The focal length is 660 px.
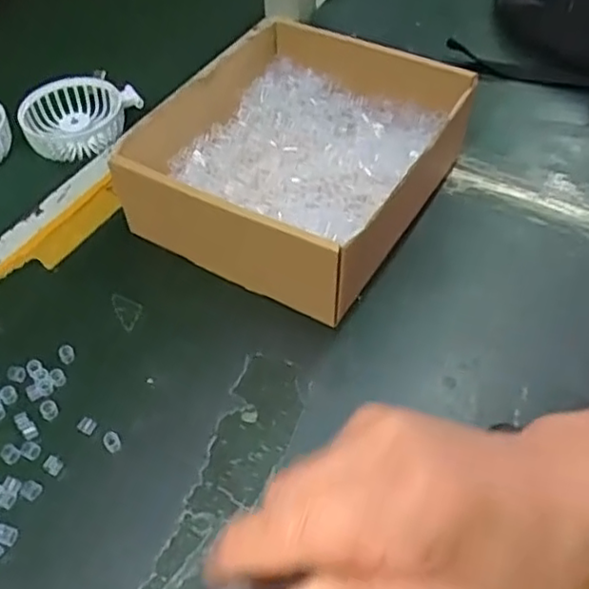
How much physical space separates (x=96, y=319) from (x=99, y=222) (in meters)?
0.085

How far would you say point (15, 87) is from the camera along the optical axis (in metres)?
0.745

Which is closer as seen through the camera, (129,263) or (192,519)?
(192,519)

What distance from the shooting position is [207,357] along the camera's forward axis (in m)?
0.396

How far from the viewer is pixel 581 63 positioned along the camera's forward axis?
58.8cm

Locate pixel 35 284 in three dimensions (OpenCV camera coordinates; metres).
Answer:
(-0.176, -0.006, 0.435)

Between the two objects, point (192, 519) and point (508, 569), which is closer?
point (508, 569)

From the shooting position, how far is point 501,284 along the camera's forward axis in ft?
1.466

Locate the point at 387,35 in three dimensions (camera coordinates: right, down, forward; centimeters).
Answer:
(9.9, -27.6, 70.5)

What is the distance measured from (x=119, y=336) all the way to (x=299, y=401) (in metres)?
0.122

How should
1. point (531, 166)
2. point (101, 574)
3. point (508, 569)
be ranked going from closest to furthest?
point (508, 569) → point (101, 574) → point (531, 166)

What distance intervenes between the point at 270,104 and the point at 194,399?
10.04 inches

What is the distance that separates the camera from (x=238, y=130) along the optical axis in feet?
1.671

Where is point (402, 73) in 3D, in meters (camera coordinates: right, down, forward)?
(0.081, -0.166, 0.499)

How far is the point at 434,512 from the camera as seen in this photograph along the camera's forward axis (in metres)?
0.195

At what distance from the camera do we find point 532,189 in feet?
1.614

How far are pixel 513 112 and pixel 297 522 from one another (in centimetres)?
44.1

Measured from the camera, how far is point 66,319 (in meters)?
0.416

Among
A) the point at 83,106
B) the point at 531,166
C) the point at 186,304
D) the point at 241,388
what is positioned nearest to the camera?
the point at 241,388

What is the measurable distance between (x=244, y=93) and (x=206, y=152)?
6.3cm

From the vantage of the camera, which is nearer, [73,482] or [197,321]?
[73,482]

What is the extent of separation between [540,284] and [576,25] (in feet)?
0.909

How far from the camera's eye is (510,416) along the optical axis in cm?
37.6
